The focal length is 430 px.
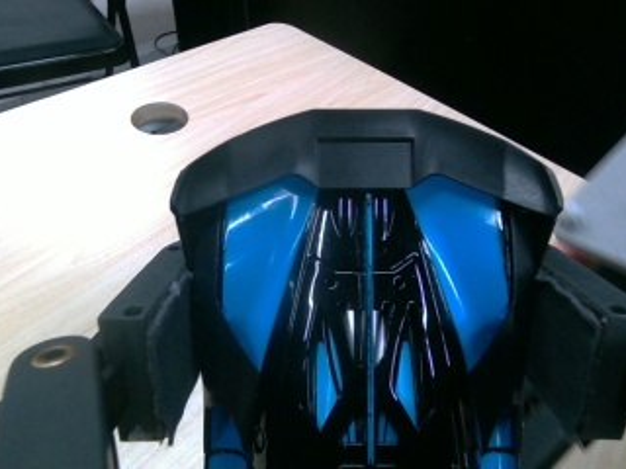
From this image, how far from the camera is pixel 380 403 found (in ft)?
0.25

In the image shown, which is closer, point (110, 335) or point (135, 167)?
point (110, 335)

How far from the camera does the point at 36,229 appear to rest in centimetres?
28.5

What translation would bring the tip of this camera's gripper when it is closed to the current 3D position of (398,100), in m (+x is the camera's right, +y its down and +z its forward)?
(0.083, -0.154, 0.350)

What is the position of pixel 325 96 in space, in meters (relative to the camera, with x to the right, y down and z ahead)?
(0.013, -0.146, 0.449)

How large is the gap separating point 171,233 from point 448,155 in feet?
0.85

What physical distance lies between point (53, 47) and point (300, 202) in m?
1.04

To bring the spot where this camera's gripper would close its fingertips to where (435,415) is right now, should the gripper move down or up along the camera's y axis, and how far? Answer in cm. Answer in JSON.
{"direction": "down", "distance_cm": 2.5}

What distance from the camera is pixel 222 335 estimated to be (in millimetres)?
79

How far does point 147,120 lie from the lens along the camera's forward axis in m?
0.38

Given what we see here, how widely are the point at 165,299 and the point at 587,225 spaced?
9.5 cm

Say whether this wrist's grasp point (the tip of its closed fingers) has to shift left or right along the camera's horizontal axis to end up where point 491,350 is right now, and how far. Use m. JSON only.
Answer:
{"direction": "right", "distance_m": 0.022}

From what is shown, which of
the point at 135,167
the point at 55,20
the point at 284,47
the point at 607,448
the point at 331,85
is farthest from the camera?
the point at 55,20

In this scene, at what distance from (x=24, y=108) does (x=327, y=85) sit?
289mm

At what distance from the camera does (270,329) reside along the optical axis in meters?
0.08

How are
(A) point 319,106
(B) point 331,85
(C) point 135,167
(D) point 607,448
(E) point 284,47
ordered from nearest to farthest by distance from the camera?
(D) point 607,448 < (C) point 135,167 < (A) point 319,106 < (B) point 331,85 < (E) point 284,47

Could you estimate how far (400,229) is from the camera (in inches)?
2.95

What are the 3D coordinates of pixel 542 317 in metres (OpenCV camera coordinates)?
(0.041, 0.015, 0.075)

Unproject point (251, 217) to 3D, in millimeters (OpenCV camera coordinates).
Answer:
(-11, -3, 77)

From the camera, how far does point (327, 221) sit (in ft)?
0.25

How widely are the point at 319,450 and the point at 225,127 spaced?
0.35m

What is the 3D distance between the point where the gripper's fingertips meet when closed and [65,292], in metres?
0.22

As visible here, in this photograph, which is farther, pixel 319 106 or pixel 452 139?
pixel 319 106

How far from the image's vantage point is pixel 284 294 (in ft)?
0.25

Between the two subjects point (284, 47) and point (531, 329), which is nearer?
point (531, 329)

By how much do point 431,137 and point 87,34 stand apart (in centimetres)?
107.5

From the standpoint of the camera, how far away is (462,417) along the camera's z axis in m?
0.07
